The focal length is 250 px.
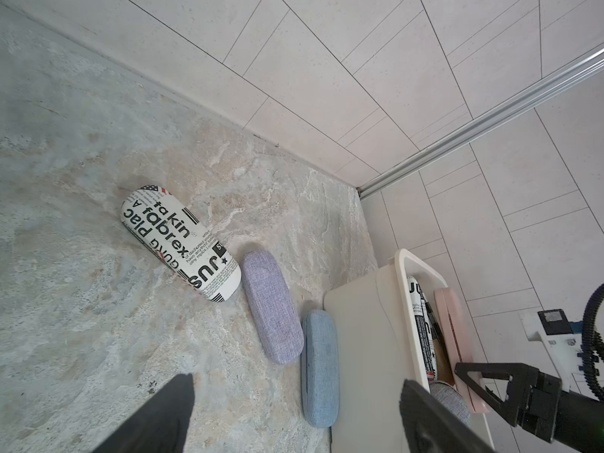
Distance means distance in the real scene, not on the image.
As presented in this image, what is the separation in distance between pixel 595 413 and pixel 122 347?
0.51 m

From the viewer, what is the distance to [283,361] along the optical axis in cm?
34.4

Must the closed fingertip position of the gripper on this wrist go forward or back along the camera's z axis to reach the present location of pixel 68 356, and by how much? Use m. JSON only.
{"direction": "forward", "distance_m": 0.120}

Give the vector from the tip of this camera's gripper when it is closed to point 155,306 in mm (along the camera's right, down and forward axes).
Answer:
(-161, 29, 182)

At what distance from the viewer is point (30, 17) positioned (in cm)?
29.3

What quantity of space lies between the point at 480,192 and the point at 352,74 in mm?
419

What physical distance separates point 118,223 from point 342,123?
0.46 m

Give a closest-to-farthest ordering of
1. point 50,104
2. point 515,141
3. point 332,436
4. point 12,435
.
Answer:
1. point 12,435
2. point 50,104
3. point 332,436
4. point 515,141

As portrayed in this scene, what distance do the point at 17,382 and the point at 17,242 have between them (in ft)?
0.36

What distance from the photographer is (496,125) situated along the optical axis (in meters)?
0.62

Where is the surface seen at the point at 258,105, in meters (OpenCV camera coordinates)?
(-0.084, -0.211, 0.485)

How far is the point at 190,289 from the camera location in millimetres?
309

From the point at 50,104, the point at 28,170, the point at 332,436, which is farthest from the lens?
the point at 332,436

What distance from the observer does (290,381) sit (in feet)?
1.20

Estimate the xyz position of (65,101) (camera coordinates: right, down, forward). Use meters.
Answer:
(-0.265, -0.130, 0.286)

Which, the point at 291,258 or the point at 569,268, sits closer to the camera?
the point at 291,258

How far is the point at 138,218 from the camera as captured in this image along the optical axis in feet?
0.89

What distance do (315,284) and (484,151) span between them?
0.53 metres

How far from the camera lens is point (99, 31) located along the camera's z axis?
0.34 m

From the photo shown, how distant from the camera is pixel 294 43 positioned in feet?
1.33

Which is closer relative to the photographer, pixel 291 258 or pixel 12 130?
pixel 12 130

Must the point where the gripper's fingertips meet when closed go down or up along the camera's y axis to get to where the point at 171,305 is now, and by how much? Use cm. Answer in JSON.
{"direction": "down", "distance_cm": 3.2}

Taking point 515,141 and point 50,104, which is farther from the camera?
point 515,141

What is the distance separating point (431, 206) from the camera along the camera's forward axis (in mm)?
696

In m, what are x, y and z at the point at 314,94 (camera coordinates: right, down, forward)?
(0.023, -0.232, 0.489)

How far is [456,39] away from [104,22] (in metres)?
0.53

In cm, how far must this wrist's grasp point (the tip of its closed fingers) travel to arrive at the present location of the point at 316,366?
31.8
